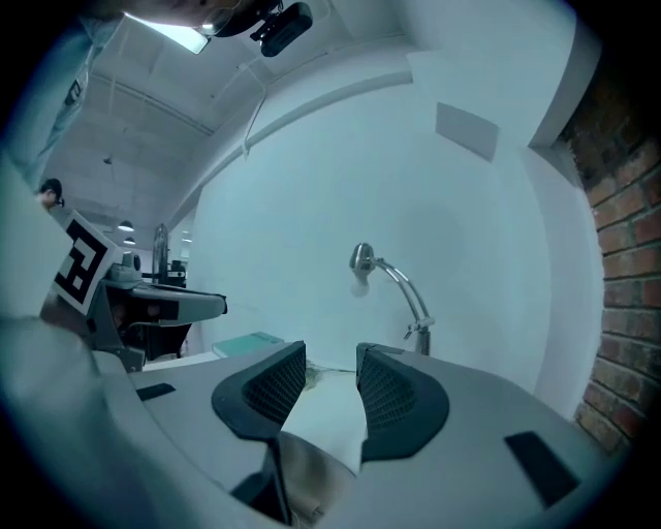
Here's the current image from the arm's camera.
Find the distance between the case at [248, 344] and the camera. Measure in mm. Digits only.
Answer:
553
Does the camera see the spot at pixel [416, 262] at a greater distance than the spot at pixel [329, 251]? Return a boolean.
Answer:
False
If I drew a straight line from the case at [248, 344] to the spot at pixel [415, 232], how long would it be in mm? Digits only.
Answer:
737
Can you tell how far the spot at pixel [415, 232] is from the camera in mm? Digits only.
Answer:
442
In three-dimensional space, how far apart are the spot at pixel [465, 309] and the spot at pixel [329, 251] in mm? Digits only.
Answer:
474
